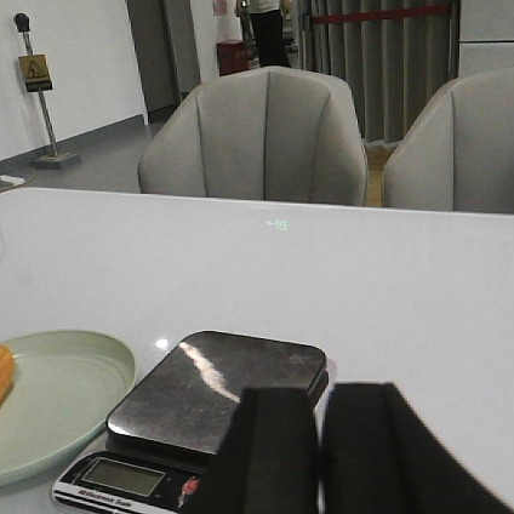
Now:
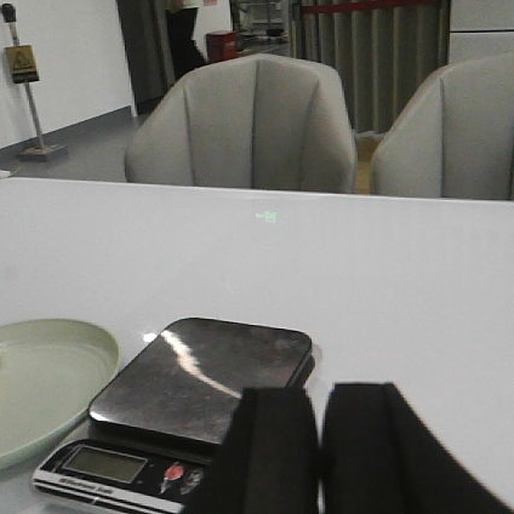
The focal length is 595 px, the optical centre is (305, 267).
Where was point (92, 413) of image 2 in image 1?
[110, 426]
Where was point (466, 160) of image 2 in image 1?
[477, 172]
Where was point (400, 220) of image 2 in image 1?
[412, 232]
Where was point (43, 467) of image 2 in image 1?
[62, 478]
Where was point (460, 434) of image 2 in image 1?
[473, 450]
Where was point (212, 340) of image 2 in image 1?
[228, 353]
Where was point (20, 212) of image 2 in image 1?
[35, 222]
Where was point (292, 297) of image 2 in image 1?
[305, 310]
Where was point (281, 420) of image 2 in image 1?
on the gripper
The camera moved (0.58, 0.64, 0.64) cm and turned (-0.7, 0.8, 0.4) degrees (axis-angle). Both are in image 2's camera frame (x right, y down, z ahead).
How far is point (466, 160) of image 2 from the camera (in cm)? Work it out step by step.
Same point in image 1: (477, 172)
Lens distortion: small
With the camera's turn undone = (477, 172) rotated by (0.7, -0.8, -0.4) degrees = (468, 164)
Disparity in y = 164 − 160 = 4 px, too small to triangulate
Estimated depth ≈ 113.1 cm
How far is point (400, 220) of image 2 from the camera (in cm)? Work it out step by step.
Same point in image 1: (412, 232)
Lens distortion: small
With the camera's turn undone = (412, 232) rotated by (0.7, -0.8, -0.4) degrees = (403, 224)
Disparity in y = 224 − 220 = 4 px, too small to triangulate
Estimated depth ≈ 83.4 cm
